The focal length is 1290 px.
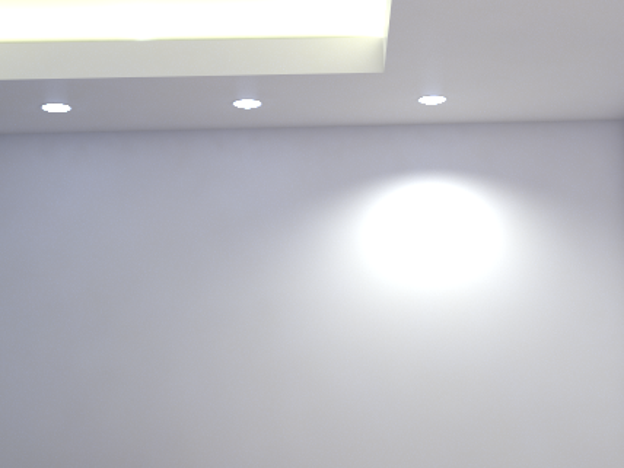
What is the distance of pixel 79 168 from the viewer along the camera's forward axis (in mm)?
6172

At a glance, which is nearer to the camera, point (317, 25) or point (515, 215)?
point (317, 25)

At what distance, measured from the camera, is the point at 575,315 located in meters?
5.99

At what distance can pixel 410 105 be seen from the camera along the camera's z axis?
5.85 metres

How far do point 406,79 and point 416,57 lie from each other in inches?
11.6

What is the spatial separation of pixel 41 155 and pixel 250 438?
1624 mm

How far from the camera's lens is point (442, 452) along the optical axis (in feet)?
19.3

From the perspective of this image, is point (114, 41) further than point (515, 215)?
No

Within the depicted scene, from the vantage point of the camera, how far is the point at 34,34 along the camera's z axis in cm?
553

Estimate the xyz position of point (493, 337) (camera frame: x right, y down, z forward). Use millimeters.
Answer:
(847, 484, 5983)

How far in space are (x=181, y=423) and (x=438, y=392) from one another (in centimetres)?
118

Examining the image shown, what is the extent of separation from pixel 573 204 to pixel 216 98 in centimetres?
175

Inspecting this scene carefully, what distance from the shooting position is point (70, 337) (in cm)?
603

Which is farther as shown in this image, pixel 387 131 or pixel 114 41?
pixel 387 131

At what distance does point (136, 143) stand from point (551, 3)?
92.2 inches

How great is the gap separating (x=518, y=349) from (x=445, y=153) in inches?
39.1

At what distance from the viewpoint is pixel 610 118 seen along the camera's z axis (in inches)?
242

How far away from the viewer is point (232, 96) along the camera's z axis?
5.67 m

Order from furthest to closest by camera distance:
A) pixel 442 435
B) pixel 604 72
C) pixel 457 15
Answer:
1. pixel 442 435
2. pixel 604 72
3. pixel 457 15

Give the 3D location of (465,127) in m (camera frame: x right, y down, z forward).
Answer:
(0.74, -0.51, 6.17)

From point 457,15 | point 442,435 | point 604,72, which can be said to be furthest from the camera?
point 442,435

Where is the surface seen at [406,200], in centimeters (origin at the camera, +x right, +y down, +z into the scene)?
(45, -16, 611)

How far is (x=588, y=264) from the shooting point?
19.8 feet
